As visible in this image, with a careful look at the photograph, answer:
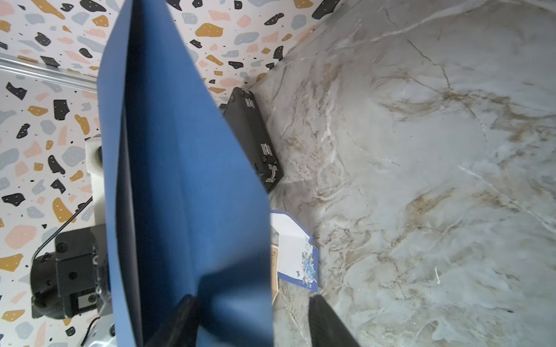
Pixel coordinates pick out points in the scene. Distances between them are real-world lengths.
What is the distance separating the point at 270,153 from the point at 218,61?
0.273 m

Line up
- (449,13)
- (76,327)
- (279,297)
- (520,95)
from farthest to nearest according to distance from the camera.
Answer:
(76,327) > (279,297) > (449,13) > (520,95)

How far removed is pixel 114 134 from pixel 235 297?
81 mm

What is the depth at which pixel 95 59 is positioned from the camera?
552 mm

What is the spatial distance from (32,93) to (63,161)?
0.183 metres

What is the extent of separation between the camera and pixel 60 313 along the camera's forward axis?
0.205 m

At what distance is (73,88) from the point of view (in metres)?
0.617

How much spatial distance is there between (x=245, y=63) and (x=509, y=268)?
59.5 centimetres

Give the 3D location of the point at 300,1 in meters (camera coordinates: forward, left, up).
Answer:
(0.442, -0.039, 0.302)

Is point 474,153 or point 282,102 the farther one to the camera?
point 282,102

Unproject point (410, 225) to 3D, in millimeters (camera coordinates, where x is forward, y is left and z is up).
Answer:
(309, -165, -62)

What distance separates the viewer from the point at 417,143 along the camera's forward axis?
0.312 meters

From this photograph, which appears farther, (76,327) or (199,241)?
(76,327)

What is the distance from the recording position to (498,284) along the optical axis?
0.244m

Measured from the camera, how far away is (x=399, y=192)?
0.324m

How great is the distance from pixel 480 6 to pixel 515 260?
24.7 centimetres

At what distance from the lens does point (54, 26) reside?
44.4 centimetres

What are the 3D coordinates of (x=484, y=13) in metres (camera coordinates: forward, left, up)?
(0.272, -0.219, 0.160)

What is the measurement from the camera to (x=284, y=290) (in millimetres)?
493

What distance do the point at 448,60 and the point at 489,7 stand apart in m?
0.052

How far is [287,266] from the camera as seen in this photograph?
1.579ft

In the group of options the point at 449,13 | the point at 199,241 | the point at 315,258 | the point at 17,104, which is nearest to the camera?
the point at 199,241
